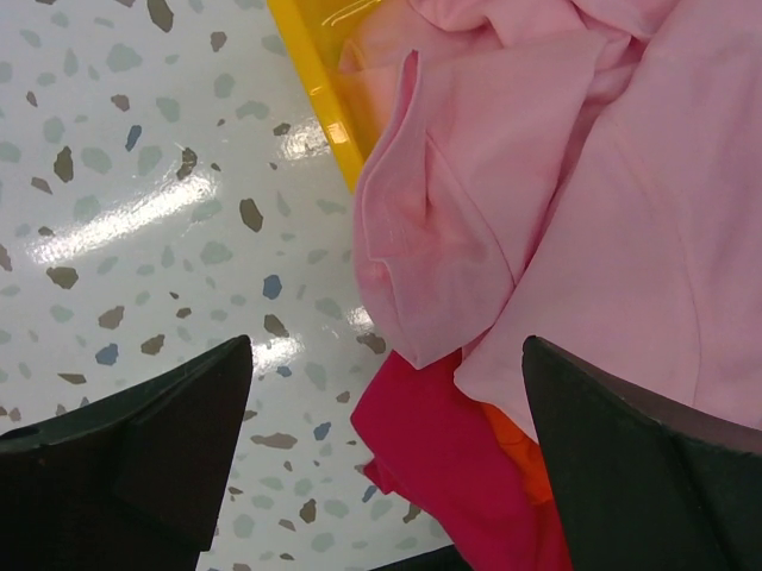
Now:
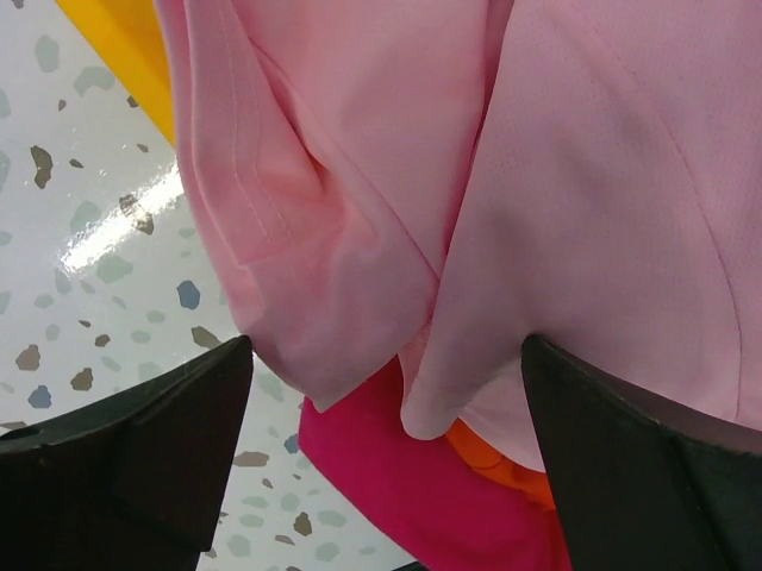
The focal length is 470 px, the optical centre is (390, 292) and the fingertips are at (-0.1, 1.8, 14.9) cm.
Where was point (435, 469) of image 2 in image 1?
[471, 441]
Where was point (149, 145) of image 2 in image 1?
[278, 165]
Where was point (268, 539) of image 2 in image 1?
[272, 522]
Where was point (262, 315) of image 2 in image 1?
[391, 294]
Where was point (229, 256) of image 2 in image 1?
[366, 250]
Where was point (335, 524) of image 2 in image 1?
[337, 514]
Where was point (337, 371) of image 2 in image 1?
[438, 339]
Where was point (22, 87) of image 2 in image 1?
[195, 104]
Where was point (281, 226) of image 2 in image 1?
[402, 238]
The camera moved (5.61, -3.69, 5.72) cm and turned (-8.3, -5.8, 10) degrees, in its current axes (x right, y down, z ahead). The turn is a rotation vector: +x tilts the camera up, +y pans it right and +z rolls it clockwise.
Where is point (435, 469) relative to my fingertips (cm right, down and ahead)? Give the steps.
Same point in image 1: (471, 441)
Lens distortion: small
Without the rotation = (471, 441) rotated by (8.3, 5.8, -10) degrees = (536, 352)
Shift in y = 352 - 469 = -117 px
Pixels from centre = 352 - 292 = 60 px
Depth = (focal length * move down - pixels from centre * move ahead) / shift = (470 * (-3.69) - 60 * 5.72) / (-117) = (-1734.3 - 343.2) / (-117) = -2077.5 / (-117) = 17.8 cm
Right of the camera = (x - centre x) * depth / focal length = (435 - 390) * 17.8 / 470 = 1.7 cm
Down from the camera = (y - centre y) * depth / focal length = (469 - 292) * 17.8 / 470 = 6.7 cm
From the fingertips = (right, down, depth) - fingertips = (1.7, 6.7, 17.8) - (-0.1, 1.8, 14.9) = (1.8, 4.9, 2.9) cm
Between the fingers? no
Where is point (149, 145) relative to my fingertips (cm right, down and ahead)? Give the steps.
Same point in image 1: (278, 165)
Lens distortion: small
Without the rotation = (278, 165) rotated by (8.3, 5.8, -10) degrees = (296, 111)
Shift in x = 296 - 149 = 147 px
Pixels from centre = 296 - 390 = -94 px
Depth = (focal length * move right - pixels from centre * move ahead) / shift = (470 * 5.61 - (-94) * 5.72) / 147 = (2636.7 - (-537.68)) / 147 = 3174.38 / 147 = 21.6 cm
Right of the camera ≈ -11.2 cm
Down from the camera ≈ -6.9 cm
From the fingertips = (right, down, depth) - fingertips = (-11.2, -6.9, 21.6) - (-0.1, 1.8, 14.9) = (-11.1, -8.7, 6.7) cm
Between the fingers? no
